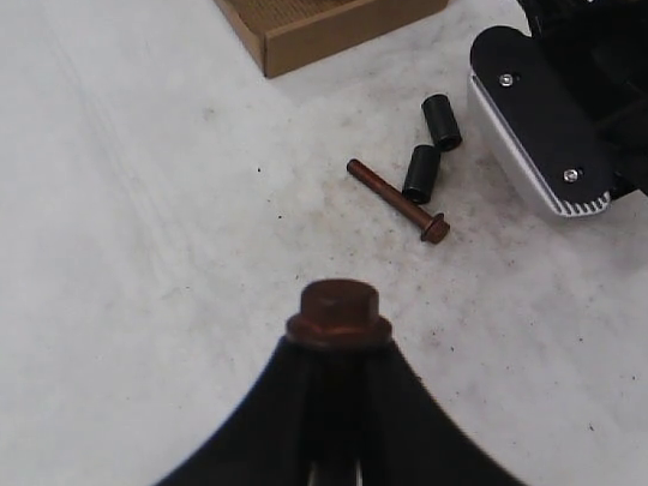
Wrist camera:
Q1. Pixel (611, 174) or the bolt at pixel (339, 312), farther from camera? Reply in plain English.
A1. It's pixel (611, 174).

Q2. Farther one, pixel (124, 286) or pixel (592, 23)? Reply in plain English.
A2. Pixel (124, 286).

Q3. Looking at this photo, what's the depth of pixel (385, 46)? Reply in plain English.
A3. Its depth is about 41.6 cm.

